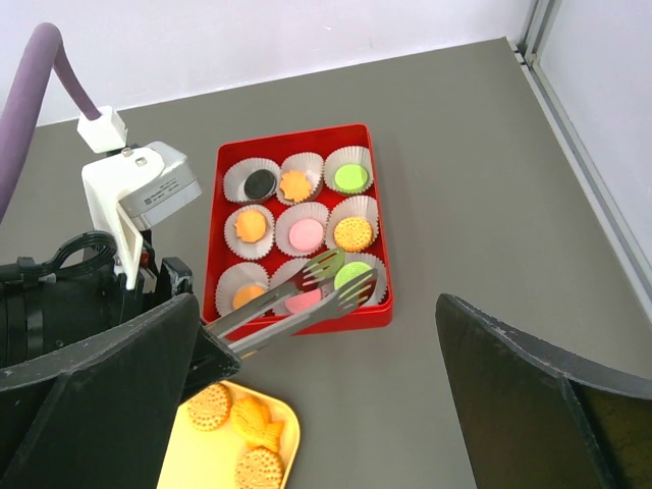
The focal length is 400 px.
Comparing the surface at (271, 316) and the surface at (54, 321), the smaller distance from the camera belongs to the surface at (54, 321).
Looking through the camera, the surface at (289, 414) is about 0.411 m away.
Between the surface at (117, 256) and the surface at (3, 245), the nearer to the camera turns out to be the surface at (117, 256).
